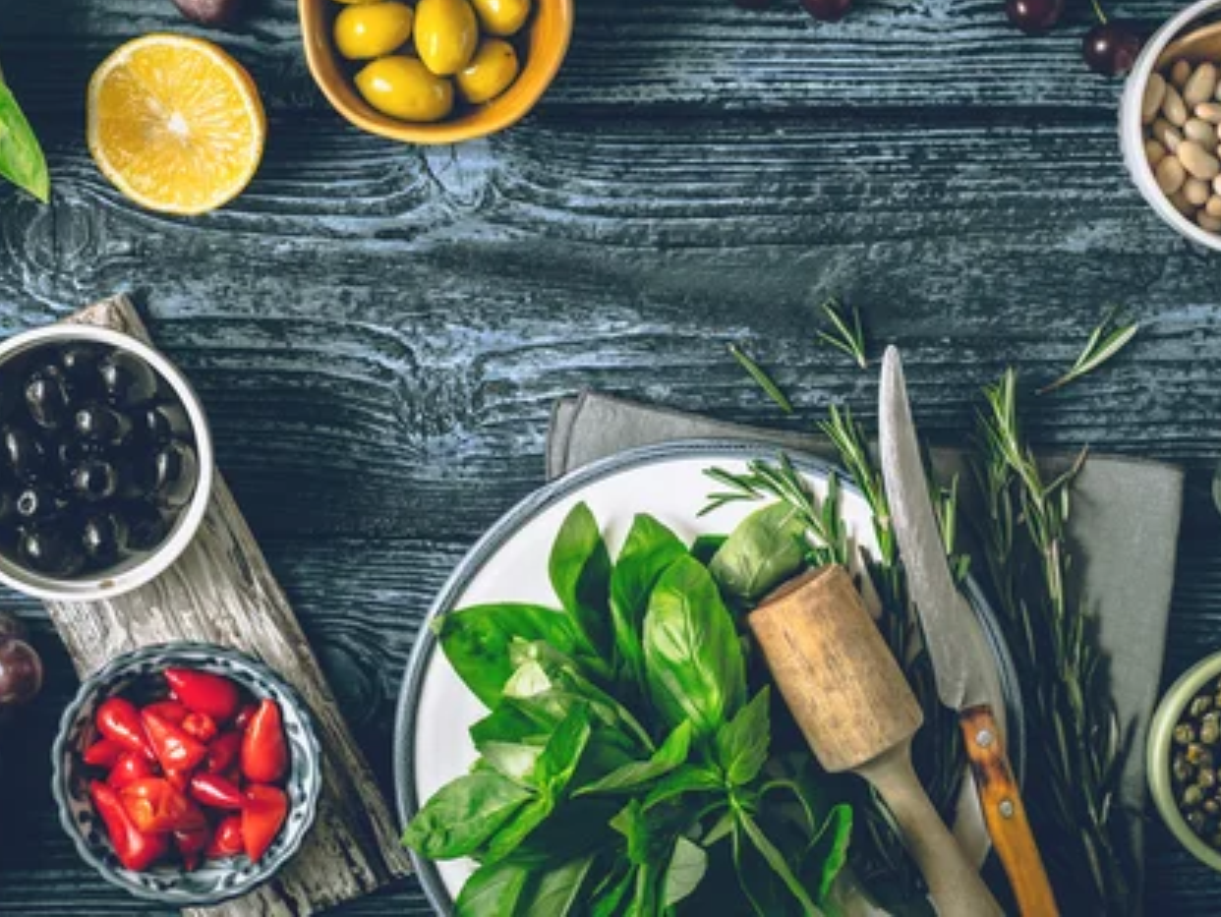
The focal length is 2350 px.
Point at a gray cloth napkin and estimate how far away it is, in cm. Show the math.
Location: (1101, 541)
Opposite edges: (564, 399), (1166, 611)
Apparent span = √((1166 - 564)² + (611 - 399)²) = 638 px
True span ≈ 22.2 cm
Distance = focal length · true span / apparent span = 2350 · 22.2 / 638 = 81.8 cm
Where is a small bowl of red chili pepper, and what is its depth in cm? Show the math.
Location: (187, 773)
Opposite edges: (57, 735), (314, 812)
Apparent span = √((314 - 57)² + (812 - 735)²) = 268 px
True span ≈ 8.8 cm
Distance = focal length · true span / apparent span = 2350 · 8.8 / 268 = 77.2 cm
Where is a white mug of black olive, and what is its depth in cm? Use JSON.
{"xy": [72, 464], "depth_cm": 77.2}
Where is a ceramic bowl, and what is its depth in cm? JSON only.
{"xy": [128, 564], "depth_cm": 78.4}
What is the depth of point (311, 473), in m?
0.834
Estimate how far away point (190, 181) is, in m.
0.795
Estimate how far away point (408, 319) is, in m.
0.833
